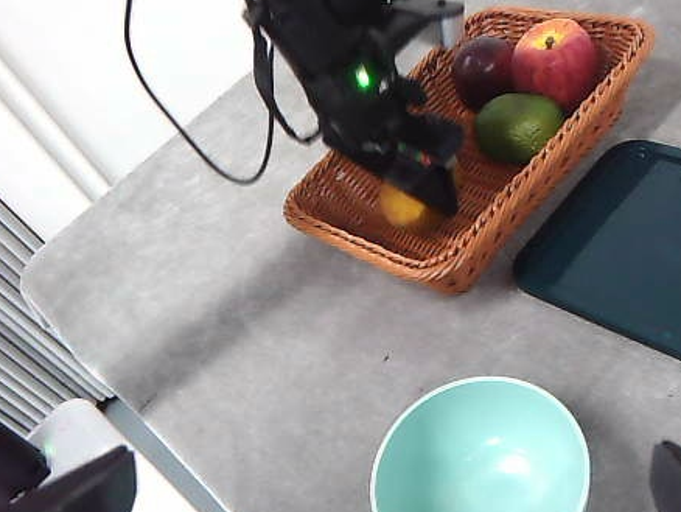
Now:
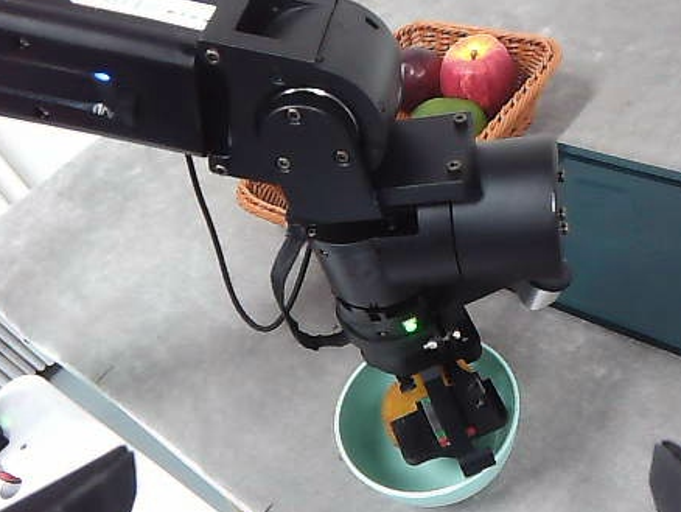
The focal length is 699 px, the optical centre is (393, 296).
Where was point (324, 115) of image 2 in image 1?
moved
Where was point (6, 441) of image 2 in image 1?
[48, 471]
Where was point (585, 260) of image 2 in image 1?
[680, 285]
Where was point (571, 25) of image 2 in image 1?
[668, 3]
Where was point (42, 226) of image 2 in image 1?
[102, 239]
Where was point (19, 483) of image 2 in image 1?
out of view
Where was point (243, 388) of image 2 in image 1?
[284, 425]
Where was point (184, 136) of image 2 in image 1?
moved
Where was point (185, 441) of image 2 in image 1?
[221, 483]
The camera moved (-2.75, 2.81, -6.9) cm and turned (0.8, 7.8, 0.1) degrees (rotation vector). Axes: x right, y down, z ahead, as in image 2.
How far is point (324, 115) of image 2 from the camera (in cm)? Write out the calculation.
Match in image 1: it moved, so can't triangulate
Depth by eye ≈ 25.5 cm
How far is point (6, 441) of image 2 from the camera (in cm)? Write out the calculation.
Match in image 1: (48, 471)
Lens distortion: small
Without the rotation = (48, 471) rotated by (-0.8, -7.8, -0.1) degrees = (-81, 497)
Disparity in x = -81 - 6 = -87 px
Pixels from centre = -81 - 393 = -474 px
Depth = (focal length · move right - pixels from centre · move ahead) / disparity = (699 · (-2.75) - (-474) · (-6.9)) / (-87) = (-1922.25 - 3270.6) / (-87) = -5192.85 / (-87) = 59.7 cm
